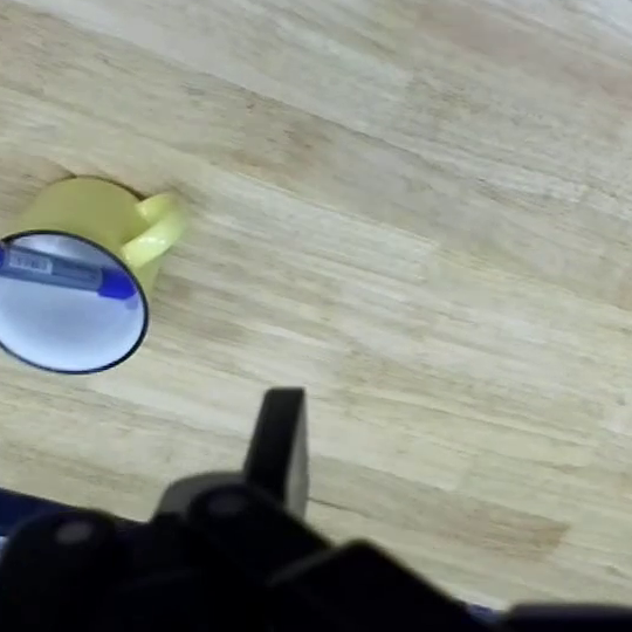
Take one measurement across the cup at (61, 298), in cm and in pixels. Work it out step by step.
Physical size: about 11.9 cm
Endpoints: (36, 367), (105, 179)
Size in pixels = sqrt((105 - 36)^2 + (367 - 179)^2) = 200 px
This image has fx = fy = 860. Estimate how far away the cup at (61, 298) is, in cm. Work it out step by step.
Distance from the camera = focal length * physical size / size in pixels = 860 * 11.9 / 200 = 51.2 cm
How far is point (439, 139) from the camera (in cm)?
52.6
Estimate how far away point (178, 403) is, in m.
0.633
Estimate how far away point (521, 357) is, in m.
0.622
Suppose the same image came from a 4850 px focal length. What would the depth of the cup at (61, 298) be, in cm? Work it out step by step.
Distance from the camera = focal length * physical size / size in pixels = 4850 * 11.9 / 200 = 288.6 cm
